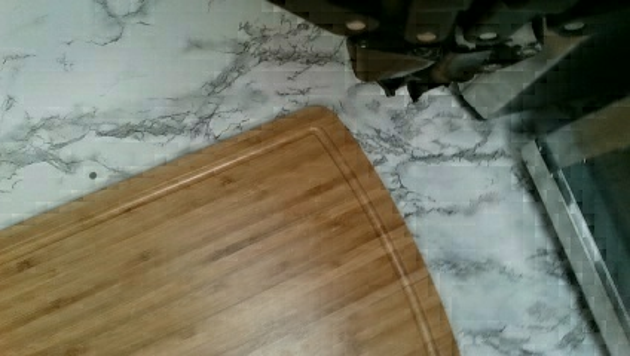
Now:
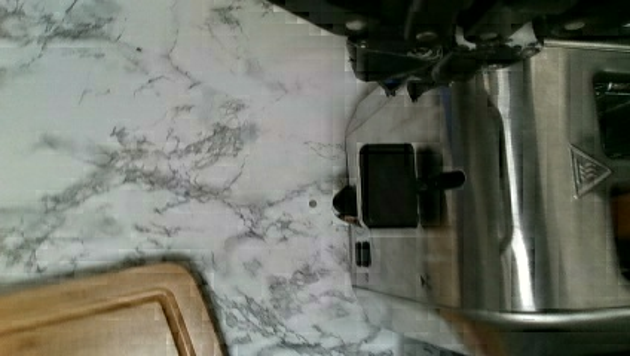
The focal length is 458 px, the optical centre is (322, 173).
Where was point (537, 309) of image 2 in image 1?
out of view
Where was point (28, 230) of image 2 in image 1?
[199, 111]
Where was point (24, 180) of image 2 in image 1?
[186, 74]
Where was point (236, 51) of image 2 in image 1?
out of view
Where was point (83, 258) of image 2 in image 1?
[246, 122]
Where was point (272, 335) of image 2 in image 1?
[403, 154]
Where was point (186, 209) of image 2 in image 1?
[311, 73]
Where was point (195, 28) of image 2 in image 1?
out of view
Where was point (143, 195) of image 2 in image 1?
[276, 68]
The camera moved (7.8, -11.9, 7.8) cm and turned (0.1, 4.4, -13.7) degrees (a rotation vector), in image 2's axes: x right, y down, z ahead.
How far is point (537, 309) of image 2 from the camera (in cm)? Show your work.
Match in image 1: out of view, so can't triangulate
Estimated depth ≈ 17.9 cm
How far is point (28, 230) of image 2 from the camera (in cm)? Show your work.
Match in image 1: (199, 111)
Lens distortion: small
Corrected for the turn = (199, 111) rotated by (-0.1, -4.4, 13.7) degrees = (180, 78)
Parallax in x = 180 - 28 = 152 px
Pixels from centre = 180 - 322 = -142 px
Depth = (focal length · move right - pixels from centre · move ahead) / parallax = (458 · 7.8 - (-142) · 7.8) / 152 = (3572.4 - (-1107.6)) / 152 = 4680 / 152 = 30.8 cm
